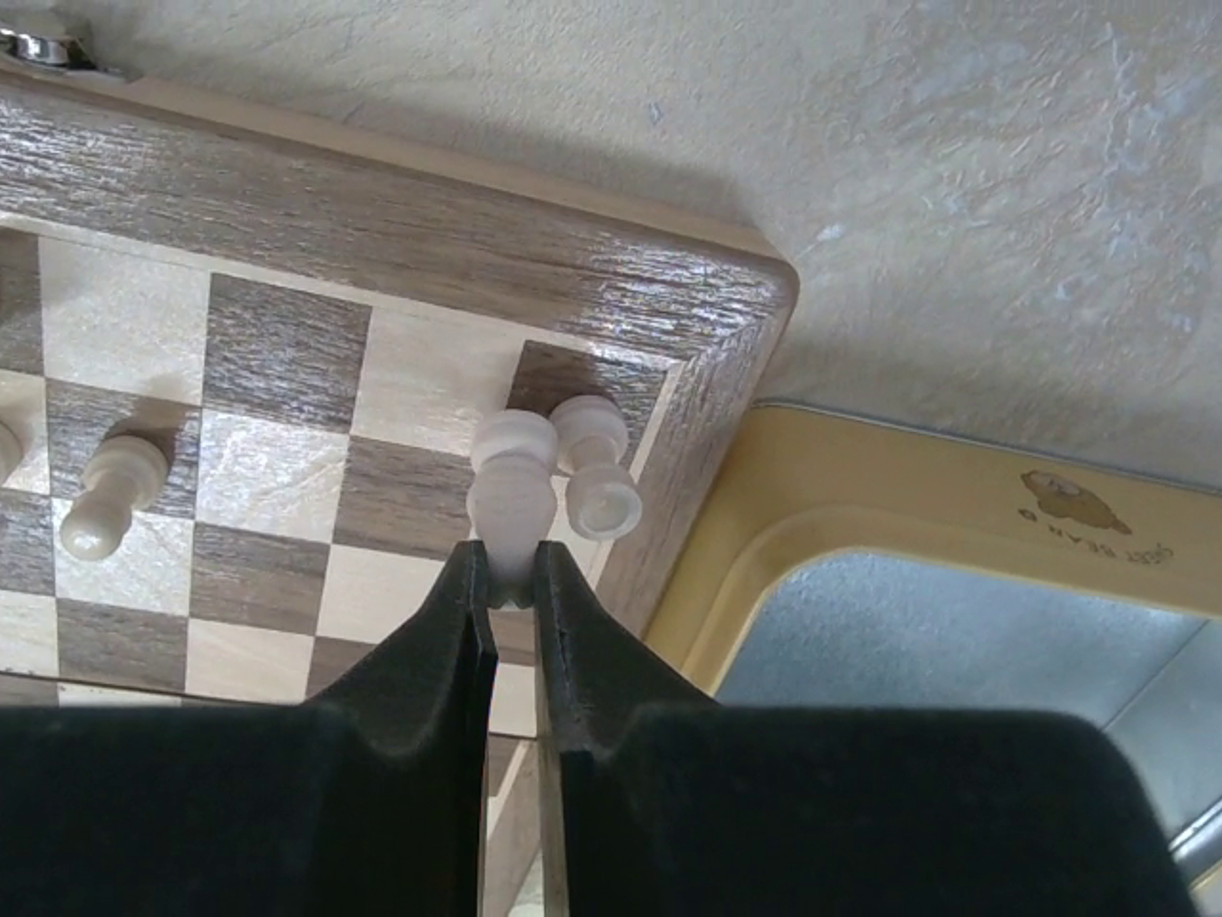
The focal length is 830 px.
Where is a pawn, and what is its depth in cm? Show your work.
Pixel: (126, 472)
Edges: (72, 555), (147, 442)
Apparent size = √((147 - 72)² + (555 - 442)²) = 136 px
Physical size ≈ 2.8 cm
Depth = focal length · physical size / apparent size = 830 · 2.8 / 136 = 17.1 cm
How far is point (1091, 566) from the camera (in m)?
0.180
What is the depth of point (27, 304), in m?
0.156
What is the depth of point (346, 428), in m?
0.176
